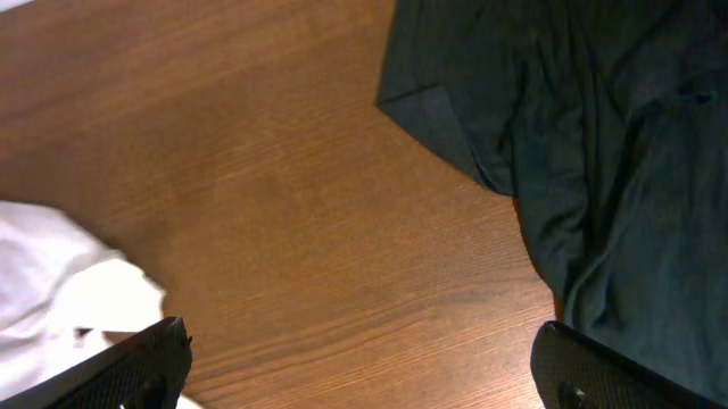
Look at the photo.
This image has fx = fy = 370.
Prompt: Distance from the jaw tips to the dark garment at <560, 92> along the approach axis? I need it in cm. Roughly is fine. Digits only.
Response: 26

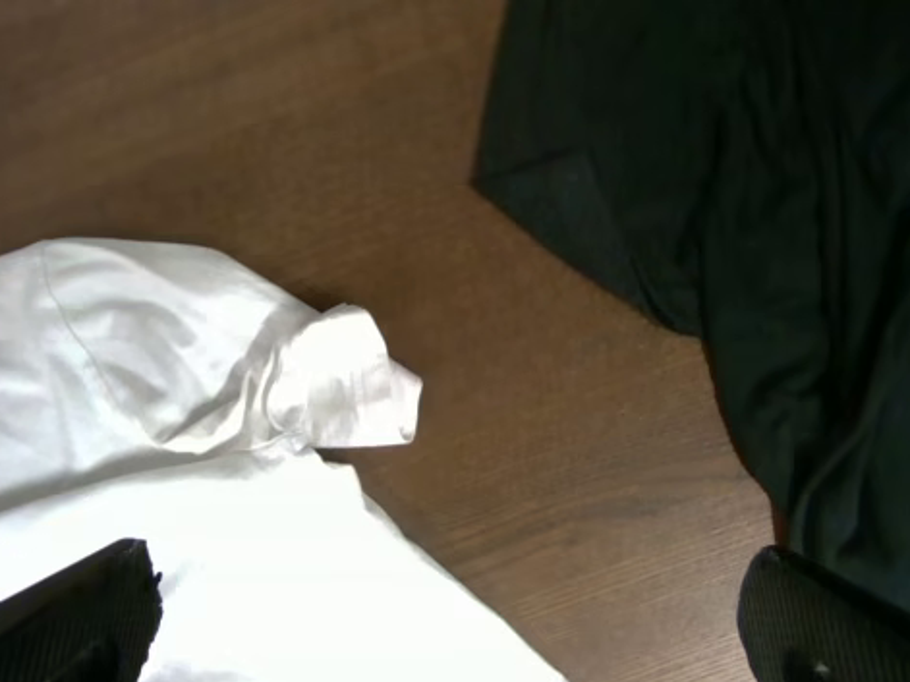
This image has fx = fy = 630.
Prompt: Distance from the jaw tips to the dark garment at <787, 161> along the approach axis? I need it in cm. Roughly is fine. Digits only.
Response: 27

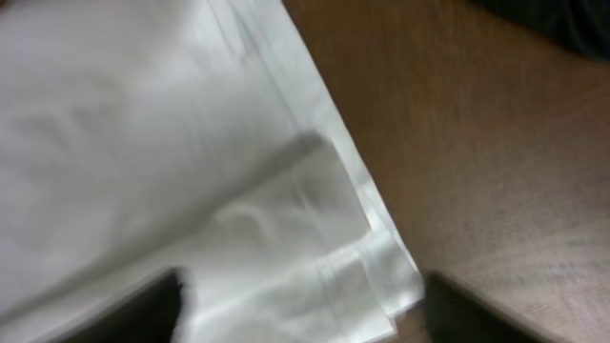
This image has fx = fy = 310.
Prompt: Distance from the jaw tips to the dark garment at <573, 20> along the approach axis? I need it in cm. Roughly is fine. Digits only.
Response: 7

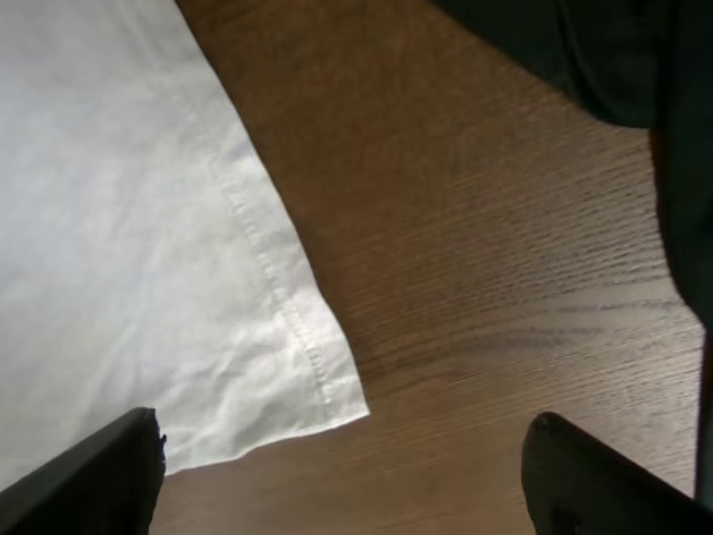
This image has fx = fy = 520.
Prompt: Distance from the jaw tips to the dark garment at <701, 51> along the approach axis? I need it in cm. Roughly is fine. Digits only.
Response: 11

